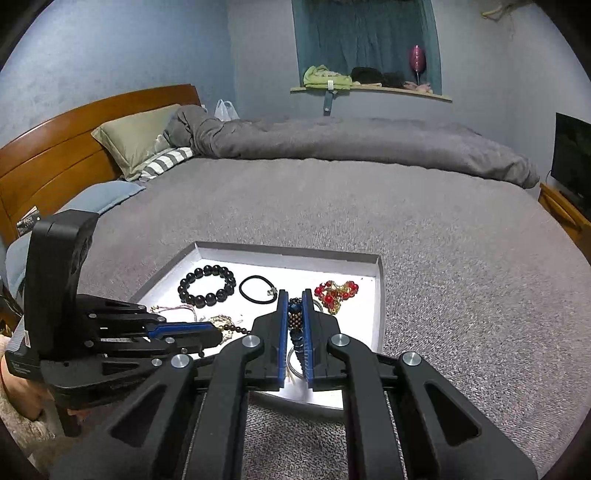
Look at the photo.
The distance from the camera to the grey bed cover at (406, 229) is 36.9 centimeters.
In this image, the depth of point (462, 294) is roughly 22.6 centimeters.
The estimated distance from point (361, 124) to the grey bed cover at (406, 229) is 68.6 centimeters.
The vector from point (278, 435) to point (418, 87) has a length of 263.4 centimeters.
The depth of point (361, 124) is 85.0 centimeters.
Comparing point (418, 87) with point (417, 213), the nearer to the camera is point (417, 213).
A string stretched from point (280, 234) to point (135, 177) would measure 94.8 centimeters.
